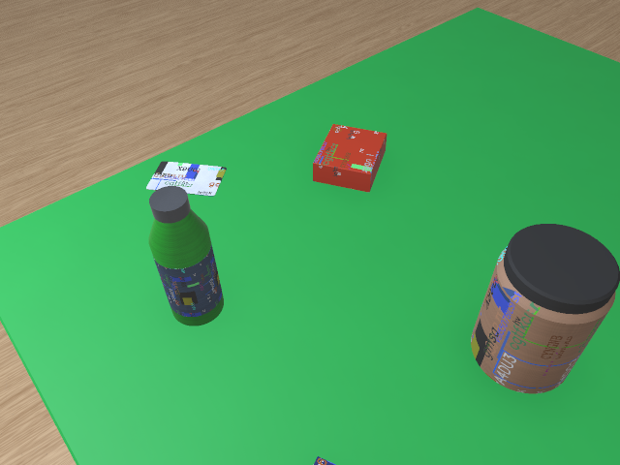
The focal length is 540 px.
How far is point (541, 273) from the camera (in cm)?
38.2
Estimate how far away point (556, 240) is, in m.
0.40
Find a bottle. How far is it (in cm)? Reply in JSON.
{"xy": [184, 258], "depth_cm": 44.1}
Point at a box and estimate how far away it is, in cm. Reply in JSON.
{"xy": [350, 158], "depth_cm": 63.4}
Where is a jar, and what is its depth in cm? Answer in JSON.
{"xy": [543, 306], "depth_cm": 37.6}
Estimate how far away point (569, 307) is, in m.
0.37
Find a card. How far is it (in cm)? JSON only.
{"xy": [188, 177], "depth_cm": 65.8}
